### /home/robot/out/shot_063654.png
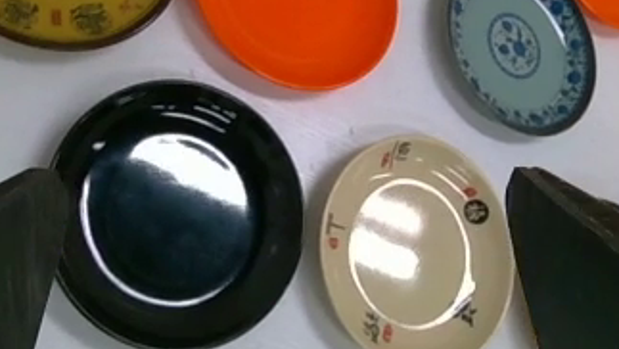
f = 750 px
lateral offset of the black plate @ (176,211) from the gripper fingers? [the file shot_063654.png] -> Left by 0.070 m.
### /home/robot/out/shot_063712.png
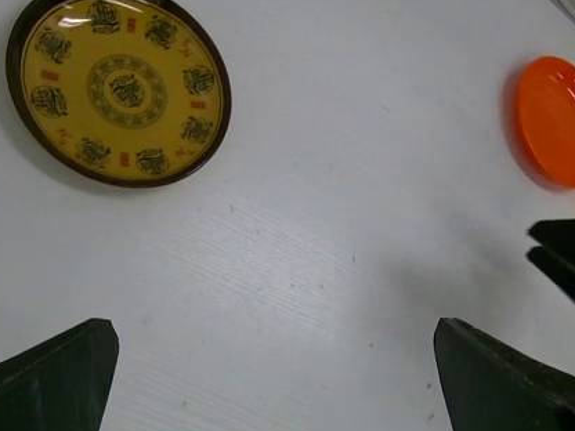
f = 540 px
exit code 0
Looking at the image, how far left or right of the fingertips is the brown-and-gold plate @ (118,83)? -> Left by 0.116 m.
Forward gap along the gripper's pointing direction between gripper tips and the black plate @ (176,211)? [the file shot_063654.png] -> 0.137 m.
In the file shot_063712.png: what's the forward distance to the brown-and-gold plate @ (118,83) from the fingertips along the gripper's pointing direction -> 0.257 m.
